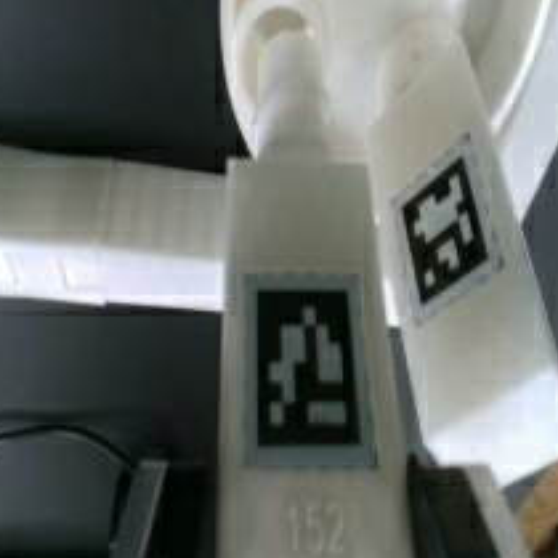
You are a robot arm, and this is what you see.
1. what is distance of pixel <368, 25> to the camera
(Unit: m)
About 0.153 m.
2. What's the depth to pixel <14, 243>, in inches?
About 6.7 in.
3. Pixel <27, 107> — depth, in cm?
About 17.7 cm.
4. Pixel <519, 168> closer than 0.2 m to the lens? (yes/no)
Yes.
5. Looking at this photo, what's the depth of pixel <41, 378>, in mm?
About 269 mm.
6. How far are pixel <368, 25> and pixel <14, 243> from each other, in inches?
About 5.8 in.
